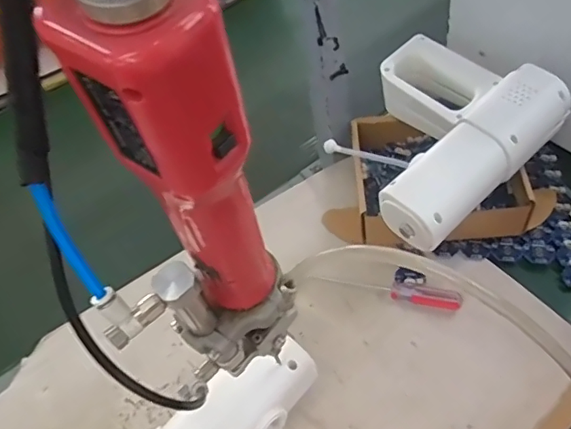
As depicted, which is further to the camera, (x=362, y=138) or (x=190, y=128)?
(x=362, y=138)

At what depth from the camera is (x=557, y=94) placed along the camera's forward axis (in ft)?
1.48

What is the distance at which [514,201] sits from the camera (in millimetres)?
501

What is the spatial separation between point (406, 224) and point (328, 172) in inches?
6.77

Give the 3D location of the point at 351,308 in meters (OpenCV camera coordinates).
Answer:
(0.063, 0.086, 0.481)

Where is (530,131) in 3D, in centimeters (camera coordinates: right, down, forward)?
(22.1, -7.4, 43.9)

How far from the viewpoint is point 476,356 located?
444mm

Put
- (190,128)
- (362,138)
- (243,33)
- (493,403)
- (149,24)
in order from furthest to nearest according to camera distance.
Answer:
(243,33) > (362,138) > (493,403) > (190,128) > (149,24)

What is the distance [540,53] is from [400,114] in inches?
6.30

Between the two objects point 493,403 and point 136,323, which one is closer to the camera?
point 136,323

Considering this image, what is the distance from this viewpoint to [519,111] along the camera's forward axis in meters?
0.44

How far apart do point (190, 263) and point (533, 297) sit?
362 millimetres

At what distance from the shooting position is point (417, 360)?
0.45 m

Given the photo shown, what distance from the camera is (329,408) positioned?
0.44 meters

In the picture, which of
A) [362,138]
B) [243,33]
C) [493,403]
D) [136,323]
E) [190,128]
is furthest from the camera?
[243,33]

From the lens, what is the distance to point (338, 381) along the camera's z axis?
45.4 cm

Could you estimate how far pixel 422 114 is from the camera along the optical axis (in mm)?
507

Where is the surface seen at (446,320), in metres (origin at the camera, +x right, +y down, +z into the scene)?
(0.148, 0.097, 0.463)

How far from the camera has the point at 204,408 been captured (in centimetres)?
38.1

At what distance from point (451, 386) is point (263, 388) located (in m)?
0.16

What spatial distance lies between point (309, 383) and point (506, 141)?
262 millimetres

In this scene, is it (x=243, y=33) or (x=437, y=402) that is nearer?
(x=437, y=402)

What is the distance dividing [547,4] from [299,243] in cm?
34.5
